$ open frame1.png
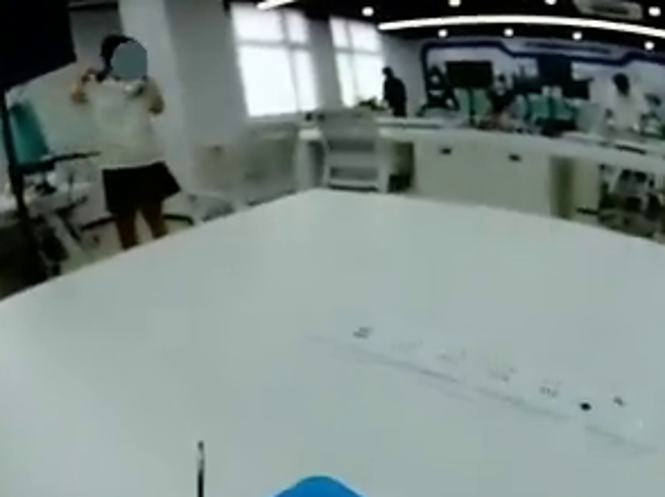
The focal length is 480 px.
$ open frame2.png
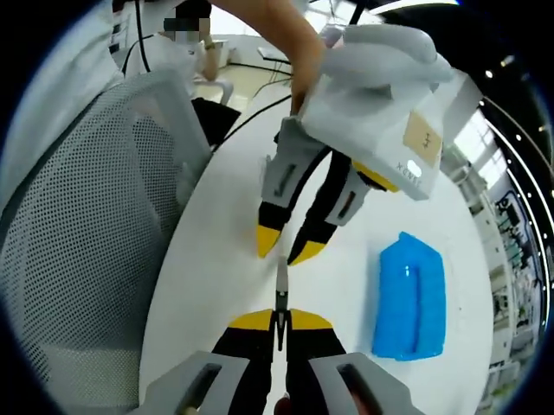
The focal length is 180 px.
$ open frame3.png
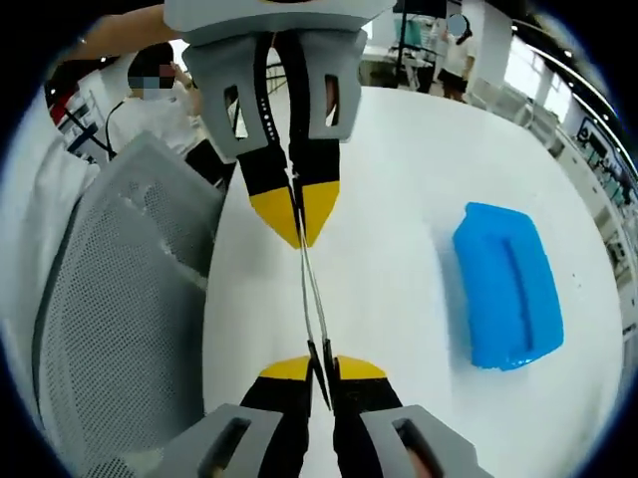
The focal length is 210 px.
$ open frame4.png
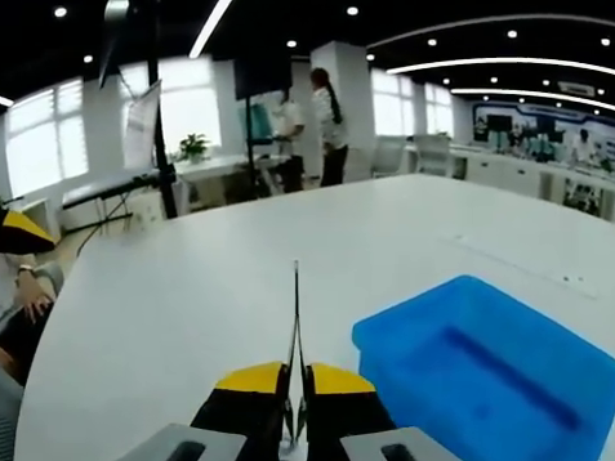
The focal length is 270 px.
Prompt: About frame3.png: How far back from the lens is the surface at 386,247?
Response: Roughly 0.21m.

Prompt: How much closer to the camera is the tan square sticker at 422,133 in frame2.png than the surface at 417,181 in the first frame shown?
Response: 2.61m.

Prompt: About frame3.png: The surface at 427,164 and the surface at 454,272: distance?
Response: Roughly 0.18m.

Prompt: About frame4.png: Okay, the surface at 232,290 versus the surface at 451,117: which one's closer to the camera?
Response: The surface at 232,290.

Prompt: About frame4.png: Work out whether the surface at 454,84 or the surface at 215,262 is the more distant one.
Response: The surface at 454,84.

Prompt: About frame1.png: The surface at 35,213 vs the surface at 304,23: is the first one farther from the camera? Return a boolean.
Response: False

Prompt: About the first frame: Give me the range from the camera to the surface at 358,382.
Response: Roughly 0.34m.

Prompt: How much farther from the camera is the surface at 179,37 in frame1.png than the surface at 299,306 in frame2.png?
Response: 3.50m.

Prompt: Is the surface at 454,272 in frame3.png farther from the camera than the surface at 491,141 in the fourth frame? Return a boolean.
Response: False

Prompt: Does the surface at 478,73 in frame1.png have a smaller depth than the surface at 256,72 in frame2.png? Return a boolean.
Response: False

